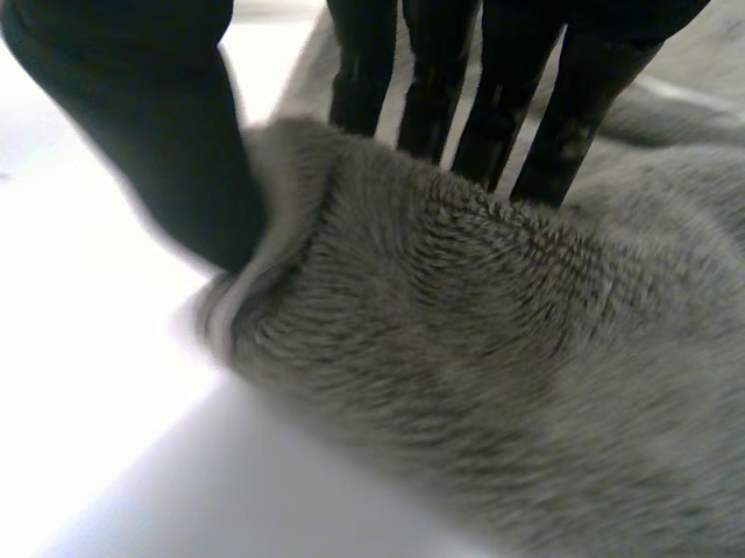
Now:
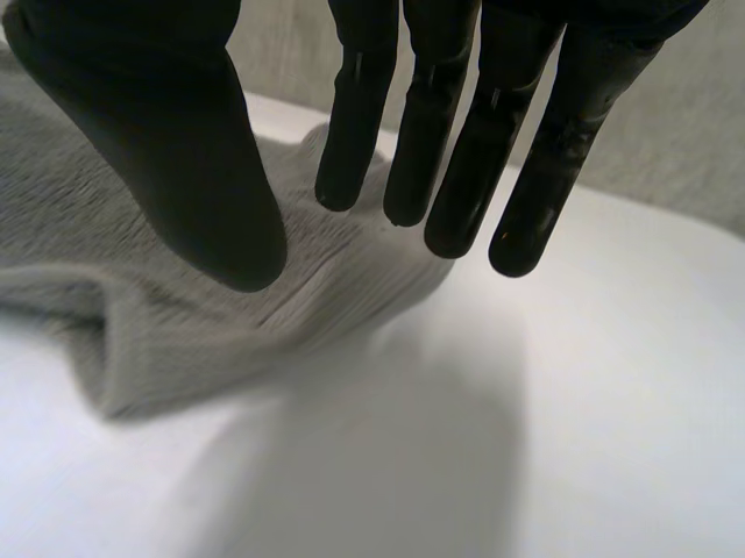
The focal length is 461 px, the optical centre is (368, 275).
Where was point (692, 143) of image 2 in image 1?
out of view
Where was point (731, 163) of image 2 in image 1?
out of view
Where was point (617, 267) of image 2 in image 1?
out of view
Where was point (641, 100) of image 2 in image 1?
out of view
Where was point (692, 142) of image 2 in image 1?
out of view
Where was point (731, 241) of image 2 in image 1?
out of view
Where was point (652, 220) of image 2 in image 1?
out of view
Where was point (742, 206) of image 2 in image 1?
out of view
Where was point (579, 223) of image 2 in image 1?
out of view
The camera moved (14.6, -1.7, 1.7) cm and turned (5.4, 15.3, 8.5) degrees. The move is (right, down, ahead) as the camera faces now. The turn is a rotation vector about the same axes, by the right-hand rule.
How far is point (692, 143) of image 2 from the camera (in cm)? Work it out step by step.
Match in image 1: out of view, so can't triangulate
Depth by eye ~ 57.0 cm
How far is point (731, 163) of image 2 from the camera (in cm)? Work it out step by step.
Match in image 1: out of view, so can't triangulate
Depth by eye ~ 56.8 cm
